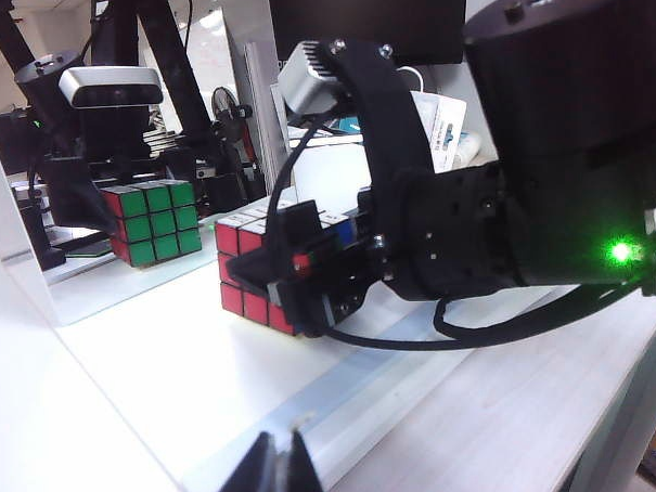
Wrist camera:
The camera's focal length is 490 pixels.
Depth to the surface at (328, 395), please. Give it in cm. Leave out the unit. 24.4
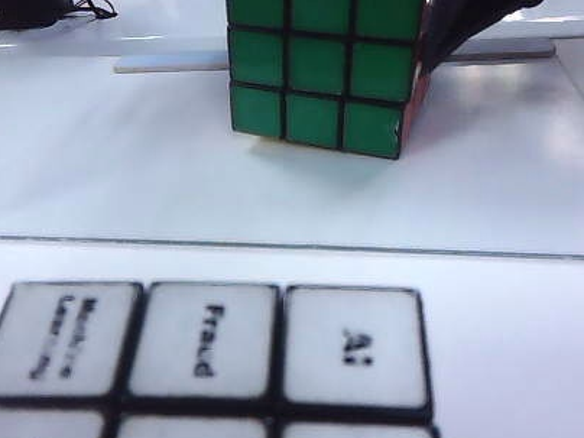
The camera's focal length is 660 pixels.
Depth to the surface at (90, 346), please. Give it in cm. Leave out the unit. 8.6
